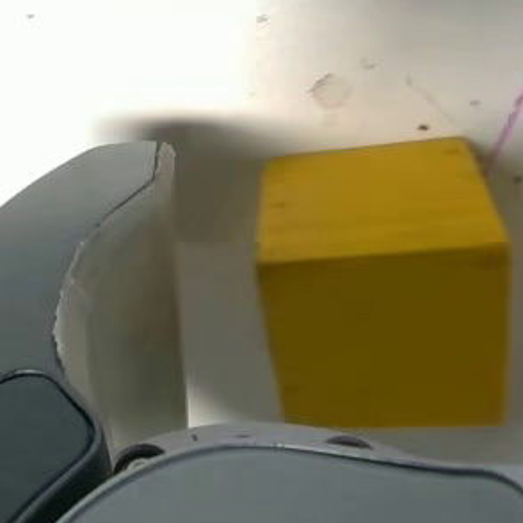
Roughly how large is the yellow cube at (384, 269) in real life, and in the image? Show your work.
Actual size ≈ 5.5 cm
Opposite edges: (381, 144), (388, 427)
Size in the image = √((388 - 381)² + (427 - 144)²) = 283 px
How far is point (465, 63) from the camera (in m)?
0.131
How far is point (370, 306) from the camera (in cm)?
11.4
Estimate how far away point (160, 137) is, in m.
0.151
